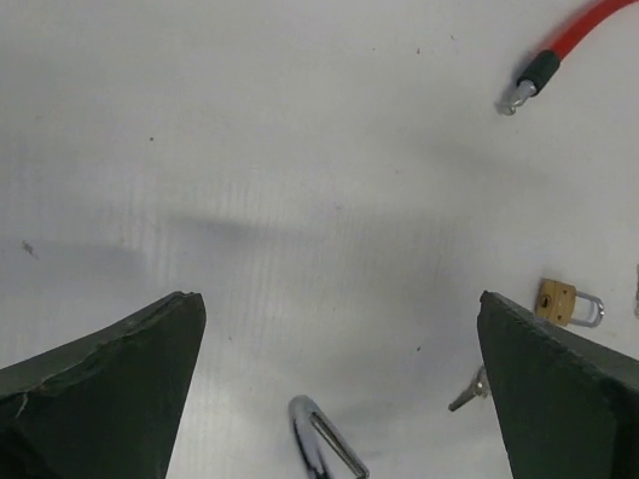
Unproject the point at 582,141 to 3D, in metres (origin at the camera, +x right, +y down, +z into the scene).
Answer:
(0.190, -0.071, 0.333)

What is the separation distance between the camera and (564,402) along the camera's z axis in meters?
0.088

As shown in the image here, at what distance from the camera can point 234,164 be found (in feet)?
0.702

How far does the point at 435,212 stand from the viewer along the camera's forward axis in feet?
0.894

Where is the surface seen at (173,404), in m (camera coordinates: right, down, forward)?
(-0.039, 0.044, 0.127)

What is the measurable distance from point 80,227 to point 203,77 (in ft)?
0.261

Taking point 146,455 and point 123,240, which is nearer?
point 146,455

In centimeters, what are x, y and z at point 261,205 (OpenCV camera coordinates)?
(-2.7, -1.6, 22.2)

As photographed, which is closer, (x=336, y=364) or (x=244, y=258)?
(x=244, y=258)

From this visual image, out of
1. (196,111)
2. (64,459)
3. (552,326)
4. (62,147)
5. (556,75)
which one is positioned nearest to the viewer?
(64,459)

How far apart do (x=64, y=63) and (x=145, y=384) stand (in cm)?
13.4

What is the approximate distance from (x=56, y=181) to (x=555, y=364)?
178mm

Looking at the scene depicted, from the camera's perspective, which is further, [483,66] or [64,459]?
[483,66]

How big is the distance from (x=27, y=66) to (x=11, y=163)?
3.5cm

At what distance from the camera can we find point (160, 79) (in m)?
0.196

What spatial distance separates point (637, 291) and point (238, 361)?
13.67 inches

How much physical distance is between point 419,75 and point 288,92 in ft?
0.266

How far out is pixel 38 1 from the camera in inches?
6.86

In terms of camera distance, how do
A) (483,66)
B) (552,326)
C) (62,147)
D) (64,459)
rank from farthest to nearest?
1. (483,66)
2. (62,147)
3. (552,326)
4. (64,459)

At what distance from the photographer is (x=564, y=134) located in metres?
0.322

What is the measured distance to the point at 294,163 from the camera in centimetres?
22.7

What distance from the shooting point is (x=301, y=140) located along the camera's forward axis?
0.750 feet

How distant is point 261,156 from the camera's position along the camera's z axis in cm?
22.0
